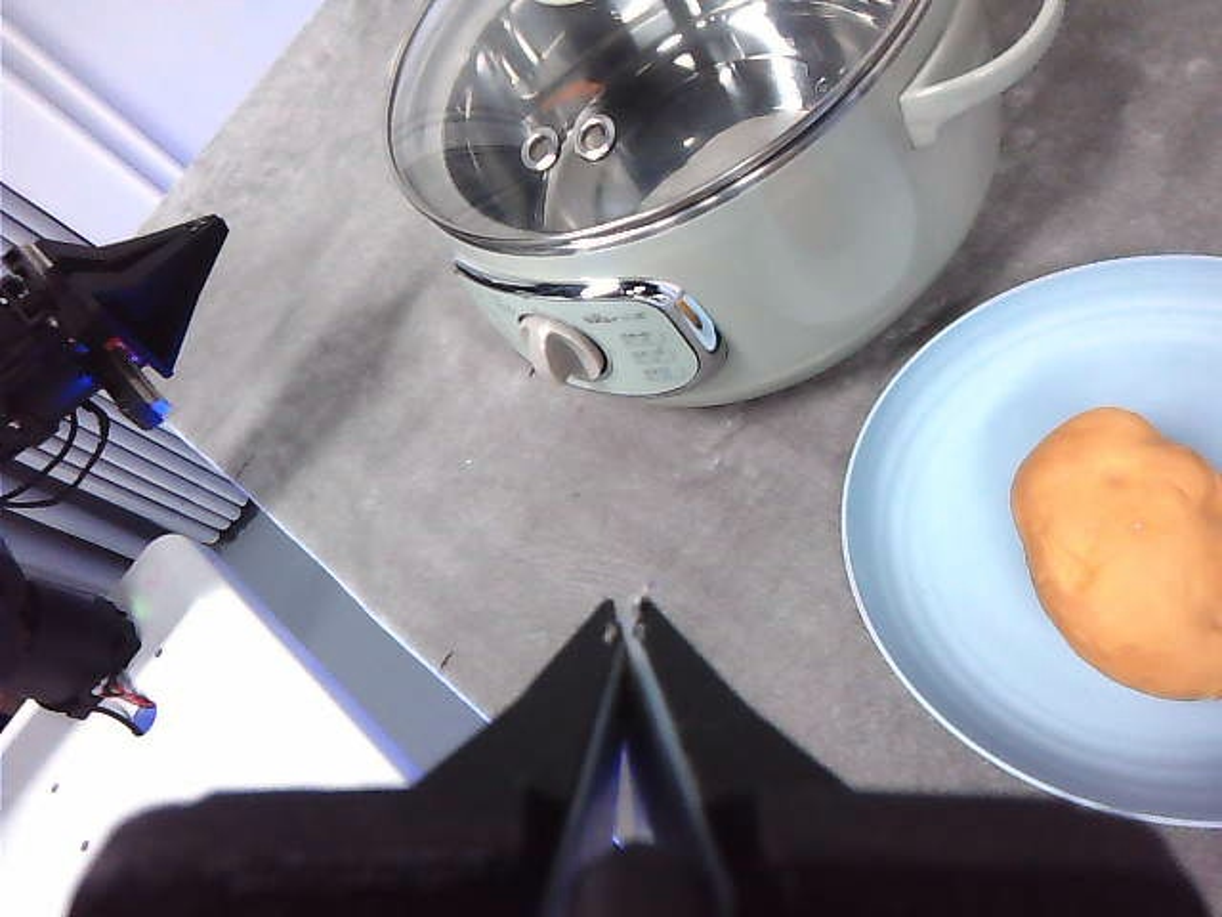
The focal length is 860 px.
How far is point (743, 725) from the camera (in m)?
0.09
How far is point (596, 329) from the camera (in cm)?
33.2
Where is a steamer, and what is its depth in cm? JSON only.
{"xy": [764, 251], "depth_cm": 30.3}
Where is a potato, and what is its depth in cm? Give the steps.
Location: (1125, 543)
Edge pixels: (1116, 407), (1116, 679)
Size in the image = 679 − 407 = 272 px
Physical size ≈ 8.5 cm
Distance = focal length × physical size / size in the image = 860 × 8.5 / 272 = 26.9 cm
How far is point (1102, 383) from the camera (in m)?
0.33
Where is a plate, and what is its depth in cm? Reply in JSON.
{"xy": [934, 556], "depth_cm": 33.0}
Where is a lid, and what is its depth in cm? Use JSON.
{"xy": [650, 96], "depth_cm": 45.4}
